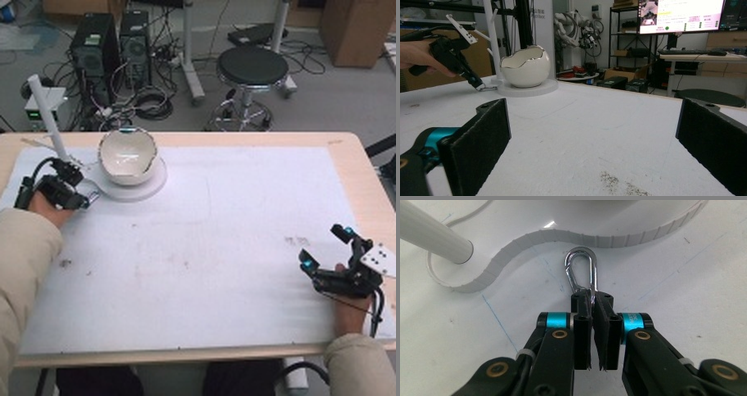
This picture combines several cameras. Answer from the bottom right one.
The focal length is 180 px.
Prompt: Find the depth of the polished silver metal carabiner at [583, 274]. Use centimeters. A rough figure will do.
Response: around 13 centimeters

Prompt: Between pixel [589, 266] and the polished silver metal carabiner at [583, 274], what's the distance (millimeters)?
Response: around 7 millimeters

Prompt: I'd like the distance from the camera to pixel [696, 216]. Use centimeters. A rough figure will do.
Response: around 13 centimeters

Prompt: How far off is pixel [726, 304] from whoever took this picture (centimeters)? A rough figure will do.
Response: around 11 centimeters

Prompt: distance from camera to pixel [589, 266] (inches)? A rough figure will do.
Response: around 5 inches

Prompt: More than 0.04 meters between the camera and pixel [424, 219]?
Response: yes

